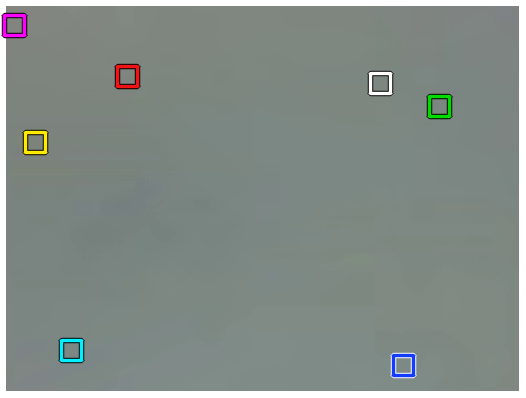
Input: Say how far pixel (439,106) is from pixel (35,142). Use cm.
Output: Looks like 18.2 centimetres.
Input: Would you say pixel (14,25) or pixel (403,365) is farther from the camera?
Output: That would be pixel (14,25).
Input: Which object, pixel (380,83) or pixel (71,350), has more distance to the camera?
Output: Pixel (380,83) sits farther back.
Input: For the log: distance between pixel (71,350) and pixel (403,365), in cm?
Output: They're about 12.7 centimetres apart.
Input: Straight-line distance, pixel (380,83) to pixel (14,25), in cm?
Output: I'd say 17.4 centimetres.
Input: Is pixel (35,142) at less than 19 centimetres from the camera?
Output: no
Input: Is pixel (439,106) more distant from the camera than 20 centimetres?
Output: yes
